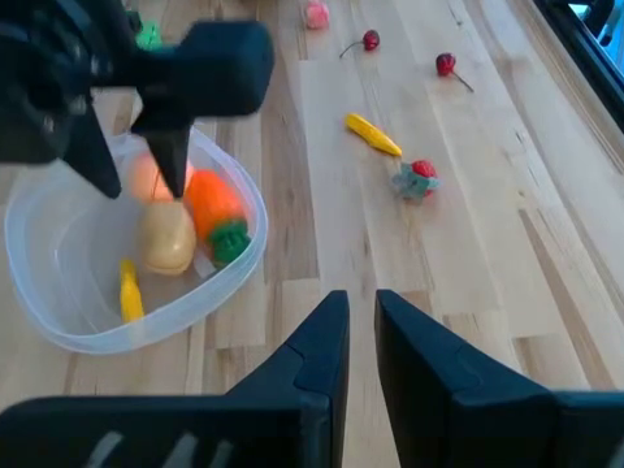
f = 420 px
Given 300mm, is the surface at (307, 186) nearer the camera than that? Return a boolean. False
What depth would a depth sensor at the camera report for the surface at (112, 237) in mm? 355
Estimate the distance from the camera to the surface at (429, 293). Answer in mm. 325
